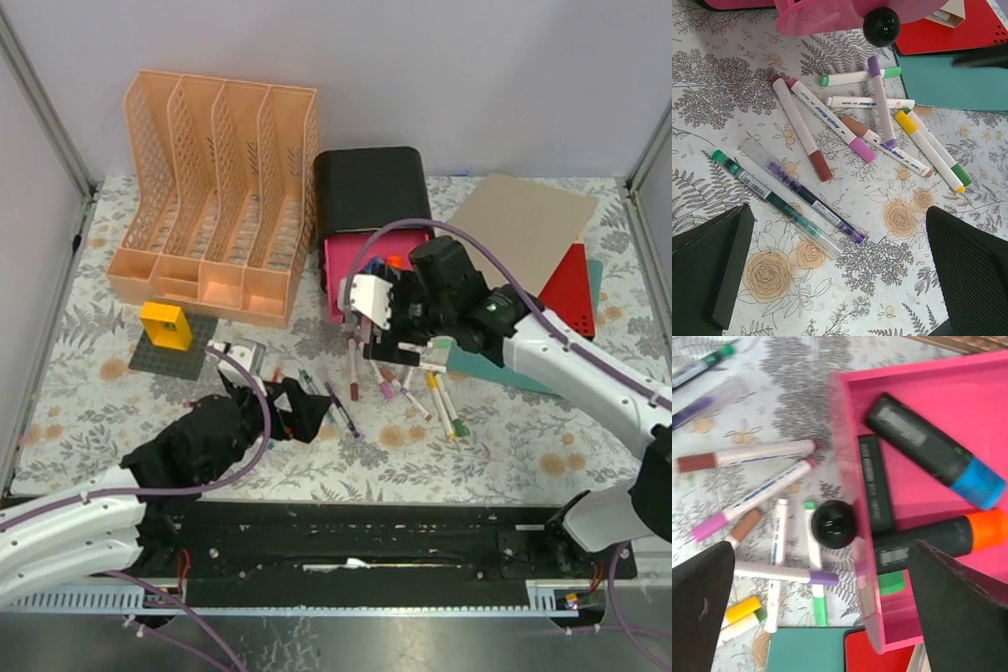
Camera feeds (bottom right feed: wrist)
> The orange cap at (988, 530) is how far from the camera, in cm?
23.3 centimetres
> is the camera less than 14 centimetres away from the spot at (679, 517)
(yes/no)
no
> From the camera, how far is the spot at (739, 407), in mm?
288 millimetres
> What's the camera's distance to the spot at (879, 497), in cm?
21.3 centimetres
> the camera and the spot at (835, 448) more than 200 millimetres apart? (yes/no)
yes
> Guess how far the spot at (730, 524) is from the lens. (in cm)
29.3 centimetres
